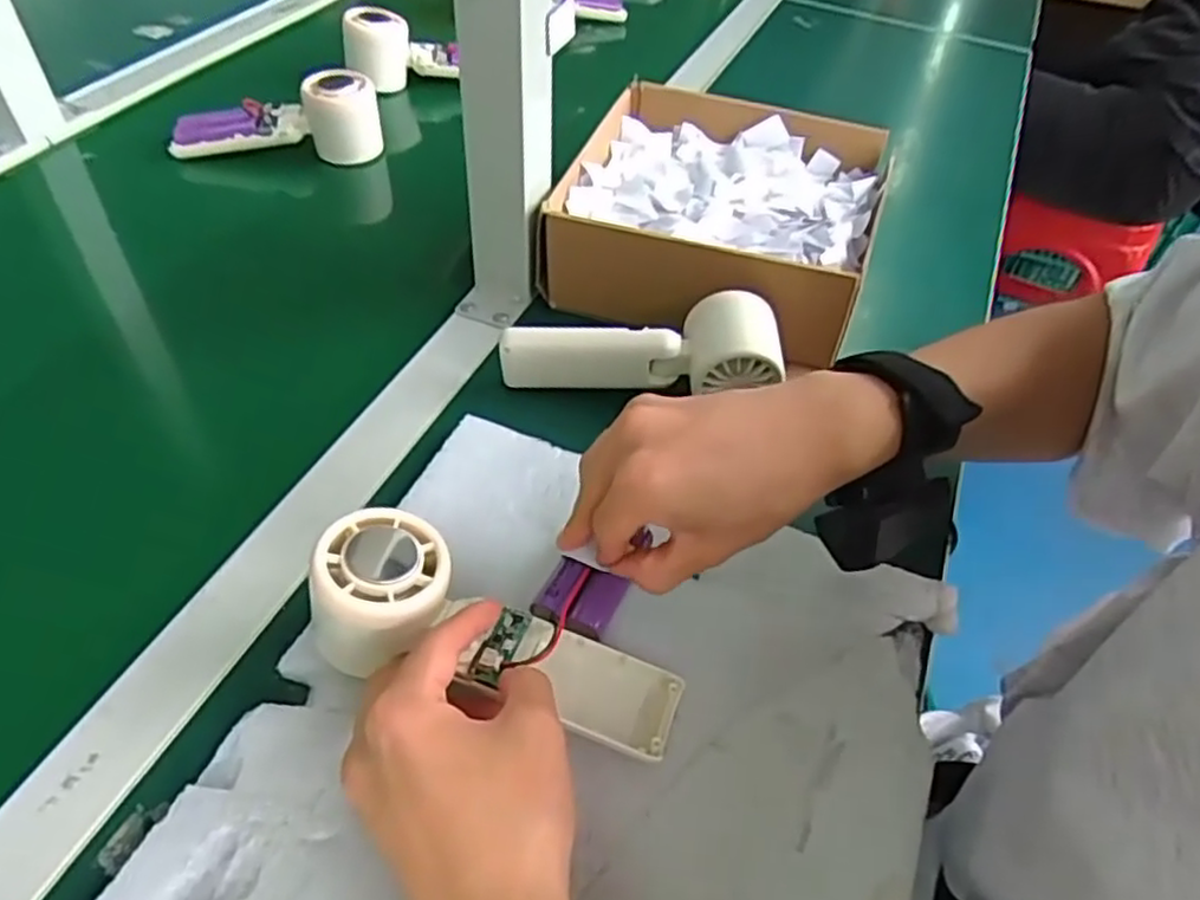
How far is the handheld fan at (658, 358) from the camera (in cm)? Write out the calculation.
Opposite edges: (501, 370), (780, 336)
Real size ≈ 17.0 cm
Apparent size = √((780 - 501)² + (370 - 336)²) = 281 px
Focal length ≈ 800 px
Distance = focal length × real size / apparent size = 800 × 17.0 / 281 = 48.4 cm
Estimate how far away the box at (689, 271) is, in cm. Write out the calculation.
Opposite edges: (542, 203), (864, 273)
Real size ≈ 23.5 cm
Apparent size = √((864 - 542)² + (273 - 203)²) = 330 px
Distance = focal length × real size / apparent size = 800 × 23.5 / 330 = 57.0 cm
